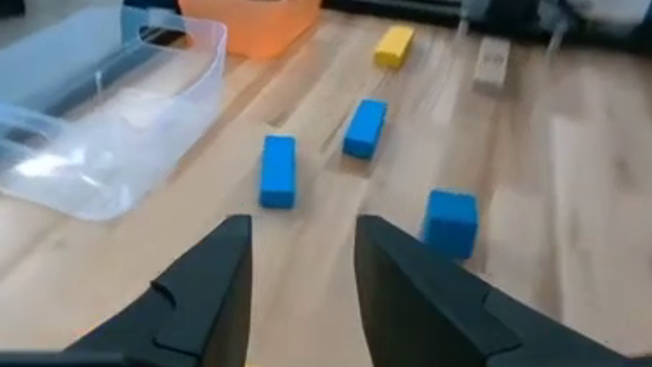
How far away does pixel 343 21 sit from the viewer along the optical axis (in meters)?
0.734

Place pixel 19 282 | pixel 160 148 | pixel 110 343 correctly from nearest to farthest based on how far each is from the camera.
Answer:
pixel 110 343 < pixel 19 282 < pixel 160 148

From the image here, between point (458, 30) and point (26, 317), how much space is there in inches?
24.04

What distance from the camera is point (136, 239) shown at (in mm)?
360

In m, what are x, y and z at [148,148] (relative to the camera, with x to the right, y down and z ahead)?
(-0.124, -0.024, 0.381)

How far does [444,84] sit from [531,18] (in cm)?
20.2

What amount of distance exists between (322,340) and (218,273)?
0.805ft

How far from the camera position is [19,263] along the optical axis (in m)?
0.332

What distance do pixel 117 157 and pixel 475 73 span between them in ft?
1.266

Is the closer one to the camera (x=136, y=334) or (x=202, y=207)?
(x=136, y=334)

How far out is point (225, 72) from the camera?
1.902 feet

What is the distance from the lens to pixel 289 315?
324 millimetres

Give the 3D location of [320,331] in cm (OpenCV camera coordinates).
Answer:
(-0.4, 8.1, 31.8)

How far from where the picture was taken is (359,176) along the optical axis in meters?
0.443

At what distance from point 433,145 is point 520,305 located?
1.395 ft

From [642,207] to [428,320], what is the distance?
1.400 ft

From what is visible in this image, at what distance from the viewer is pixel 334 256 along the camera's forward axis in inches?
14.48

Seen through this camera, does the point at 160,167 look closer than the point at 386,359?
No

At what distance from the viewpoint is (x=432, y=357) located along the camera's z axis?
2.99 inches

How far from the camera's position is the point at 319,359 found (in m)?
0.302

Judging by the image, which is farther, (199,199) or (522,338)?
(199,199)

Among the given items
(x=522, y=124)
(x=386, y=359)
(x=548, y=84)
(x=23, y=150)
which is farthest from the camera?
(x=548, y=84)

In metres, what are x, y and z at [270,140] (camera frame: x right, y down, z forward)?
(-0.045, -0.035, 0.448)
